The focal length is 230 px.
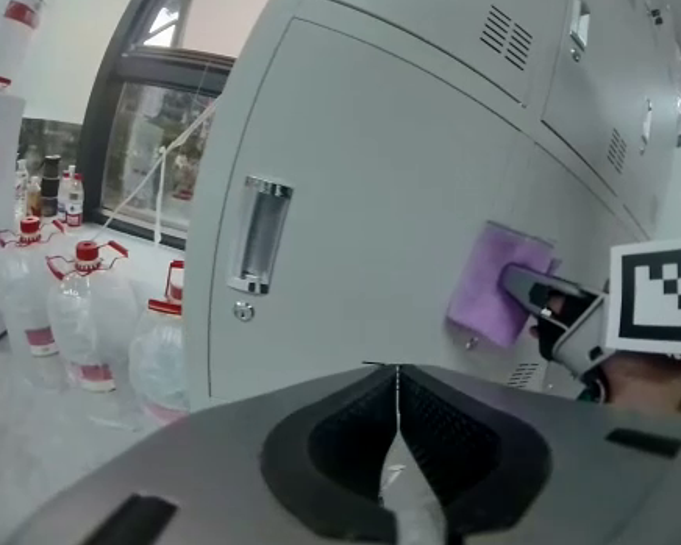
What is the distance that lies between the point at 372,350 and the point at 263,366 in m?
0.127

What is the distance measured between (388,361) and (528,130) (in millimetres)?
329

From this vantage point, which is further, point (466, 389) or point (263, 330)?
point (263, 330)

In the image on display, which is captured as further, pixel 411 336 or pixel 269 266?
pixel 411 336

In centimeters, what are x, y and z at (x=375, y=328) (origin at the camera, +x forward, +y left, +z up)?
(26.2, -3.8, -6.4)

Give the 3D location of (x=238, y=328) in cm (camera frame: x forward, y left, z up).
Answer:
(24.9, 10.8, -5.9)

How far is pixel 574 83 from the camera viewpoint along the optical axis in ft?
0.513

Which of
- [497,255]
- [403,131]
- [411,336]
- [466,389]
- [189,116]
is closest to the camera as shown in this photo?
[466,389]

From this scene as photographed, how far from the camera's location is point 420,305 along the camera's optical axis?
0.256 metres

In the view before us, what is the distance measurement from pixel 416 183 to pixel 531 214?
6.51 inches

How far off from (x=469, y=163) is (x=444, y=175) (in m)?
0.033

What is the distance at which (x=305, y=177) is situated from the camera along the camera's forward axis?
19.9 centimetres

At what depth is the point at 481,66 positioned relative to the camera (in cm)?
16.0

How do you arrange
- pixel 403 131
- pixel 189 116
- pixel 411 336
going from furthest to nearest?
1. pixel 189 116
2. pixel 411 336
3. pixel 403 131

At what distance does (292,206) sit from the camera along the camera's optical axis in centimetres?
20.8

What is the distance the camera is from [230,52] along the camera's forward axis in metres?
0.666

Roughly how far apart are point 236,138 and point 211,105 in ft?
1.633

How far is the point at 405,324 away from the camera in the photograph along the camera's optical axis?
0.263m

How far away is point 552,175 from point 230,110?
36.5 centimetres

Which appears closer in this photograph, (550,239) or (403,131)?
(403,131)

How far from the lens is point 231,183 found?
0.197 meters

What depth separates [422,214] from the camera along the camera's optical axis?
0.713 ft

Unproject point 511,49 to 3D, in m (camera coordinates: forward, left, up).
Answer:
(0.149, -0.177, 0.250)
